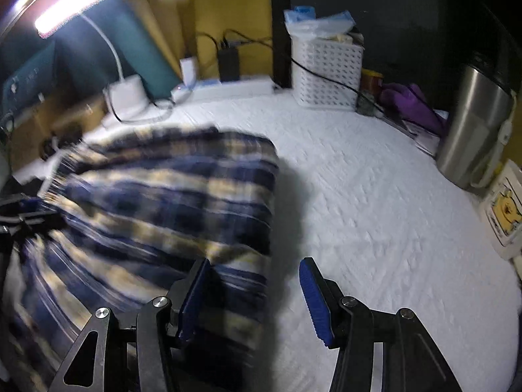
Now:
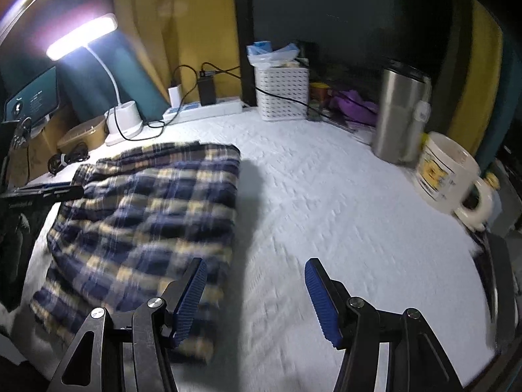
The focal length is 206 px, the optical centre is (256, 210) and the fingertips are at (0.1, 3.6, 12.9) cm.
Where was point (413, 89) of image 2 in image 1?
[497, 99]
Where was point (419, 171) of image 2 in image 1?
[492, 205]
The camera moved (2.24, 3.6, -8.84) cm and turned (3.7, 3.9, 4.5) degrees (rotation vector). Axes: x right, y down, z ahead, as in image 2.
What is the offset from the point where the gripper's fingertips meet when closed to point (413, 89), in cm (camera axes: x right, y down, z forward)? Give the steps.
Match in image 1: (497, 99)
Lens distortion: too large to triangulate
Depth by eye ≈ 16.0 cm
Right of the camera ≈ 19.1 cm
Down from the camera ≈ -14.7 cm
From the fingertips = (right, down, depth) - fingertips = (19.1, -14.7, 16.0) - (0.1, 3.6, 12.9) = (19.0, -18.3, 3.1) cm
If I closed now, would that point be between the fingertips? no
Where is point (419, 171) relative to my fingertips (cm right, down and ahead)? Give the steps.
Match in image 1: (492, 205)
Lens distortion: too large to triangulate
Depth by eye ≈ 20.7 cm
Right of the camera ≈ 21.9 cm
Down from the camera ≈ -5.2 cm
From the fingertips = (right, down, depth) - fingertips = (21.9, -5.2, 20.7) - (0.1, 3.6, 12.9) = (21.8, -8.8, 7.8) cm
If I closed now, would that point be between the fingertips? no
